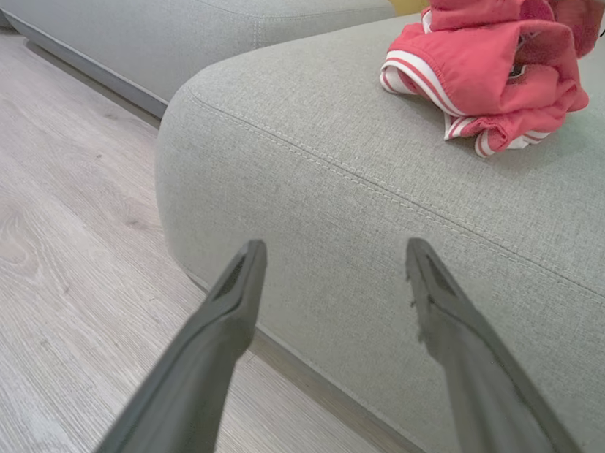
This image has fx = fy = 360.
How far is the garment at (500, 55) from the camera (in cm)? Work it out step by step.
Real span: about 14.7 cm
Edges: (387, 55), (576, 55)
Span in pixels = 576 - 387 = 189 px
Depth = focal length * real span / span in pixels = 360 * 14.7 / 189 = 28.0 cm
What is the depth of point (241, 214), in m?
0.33
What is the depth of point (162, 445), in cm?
6.1
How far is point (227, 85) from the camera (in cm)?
35.2
